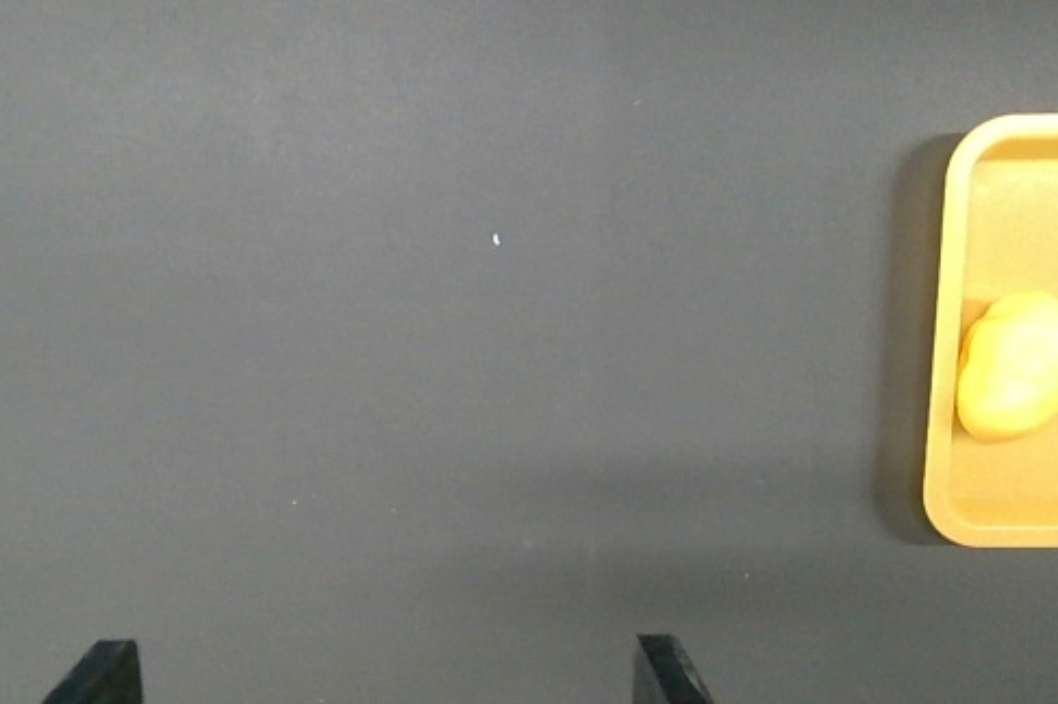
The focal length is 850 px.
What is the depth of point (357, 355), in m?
0.550
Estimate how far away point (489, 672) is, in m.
0.577
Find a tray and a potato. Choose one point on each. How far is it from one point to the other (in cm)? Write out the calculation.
Tray: pixel (948, 494), depth ≈ 51.6 cm
Potato: pixel (1017, 368), depth ≈ 47.9 cm
Gap in the image plane ≈ 8.0 cm
Depth gap = 51.6 − 47.9 = 3.7 cm
Total distance = √(gap in the image plane² + depth gap²) = √(8.0² + 3.7²) = 8.8 cm
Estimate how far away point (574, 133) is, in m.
0.525
